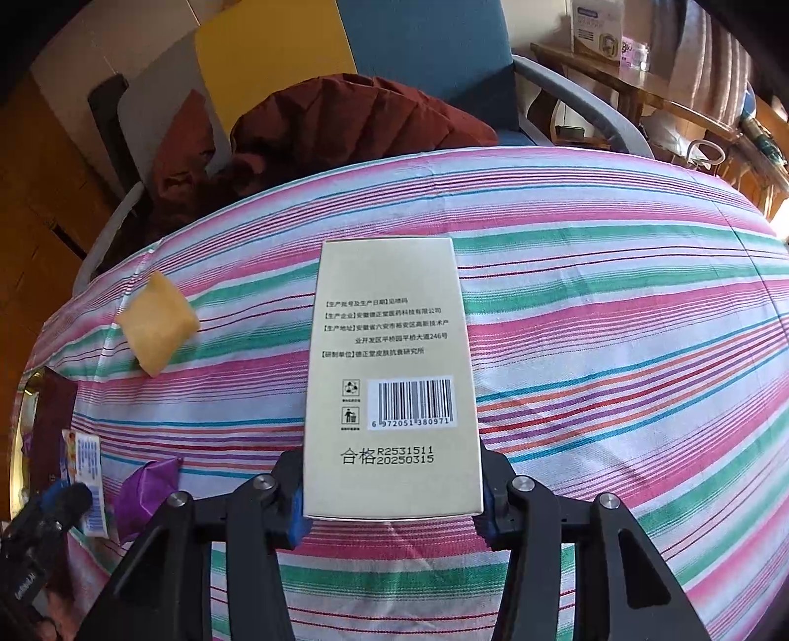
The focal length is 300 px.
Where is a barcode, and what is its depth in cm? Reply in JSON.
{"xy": [412, 401], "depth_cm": 9.0}
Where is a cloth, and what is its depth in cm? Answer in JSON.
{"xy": [617, 345], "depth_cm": 12.8}
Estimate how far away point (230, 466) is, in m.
0.138
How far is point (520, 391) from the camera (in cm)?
13.0
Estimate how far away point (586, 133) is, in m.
0.829
